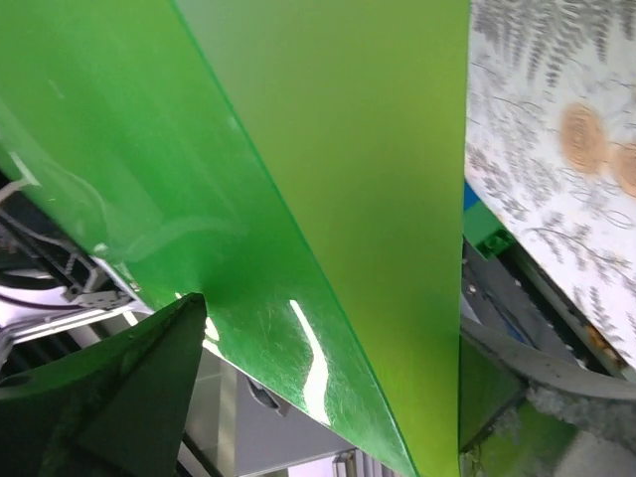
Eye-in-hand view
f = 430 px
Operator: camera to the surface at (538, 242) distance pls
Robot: Approximately 321 millimetres.
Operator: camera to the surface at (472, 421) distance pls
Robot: Approximately 90 millimetres.
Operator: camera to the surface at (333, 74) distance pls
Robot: Approximately 70 millimetres.
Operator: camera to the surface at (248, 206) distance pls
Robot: Approximately 87 millimetres.
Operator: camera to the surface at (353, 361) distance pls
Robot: Approximately 102 millimetres.
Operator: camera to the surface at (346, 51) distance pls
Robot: Approximately 69 millimetres.
